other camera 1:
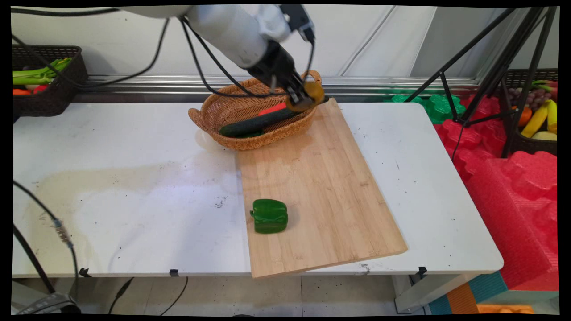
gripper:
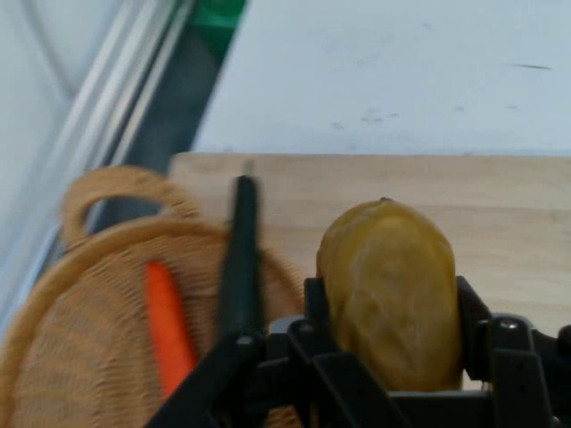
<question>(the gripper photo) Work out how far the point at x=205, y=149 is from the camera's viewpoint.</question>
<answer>roughly 53.8cm</answer>
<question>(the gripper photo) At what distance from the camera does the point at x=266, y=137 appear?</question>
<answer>roughly 52.5cm</answer>
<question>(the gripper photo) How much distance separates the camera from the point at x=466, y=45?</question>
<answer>roughly 50.0cm</answer>
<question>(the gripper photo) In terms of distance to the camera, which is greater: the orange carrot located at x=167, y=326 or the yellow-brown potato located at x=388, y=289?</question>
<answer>the orange carrot</answer>
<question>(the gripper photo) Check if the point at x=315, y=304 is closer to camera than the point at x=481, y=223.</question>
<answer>yes</answer>
